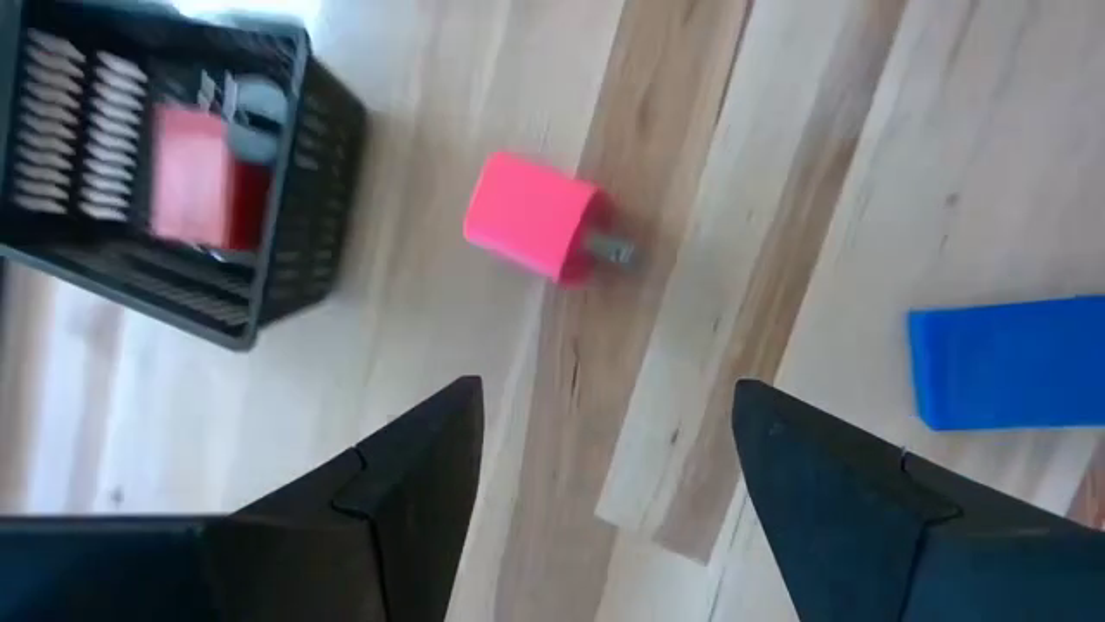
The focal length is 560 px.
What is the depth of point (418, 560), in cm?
7.3
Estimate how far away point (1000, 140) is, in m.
0.164
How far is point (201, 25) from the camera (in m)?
0.197
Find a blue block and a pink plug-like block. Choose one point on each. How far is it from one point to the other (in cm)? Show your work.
Blue block: pixel (1012, 360), depth ≈ 15.3 cm
Pink plug-like block: pixel (537, 218), depth ≈ 17.9 cm
Difference in the image plane ≈ 13.9 cm
Depth difference = 17.9 - 15.3 = 2.6 cm
Total distance = √(difference in the image plane² + depth difference²) = √(13.9² + 2.6²) = 14.1 cm
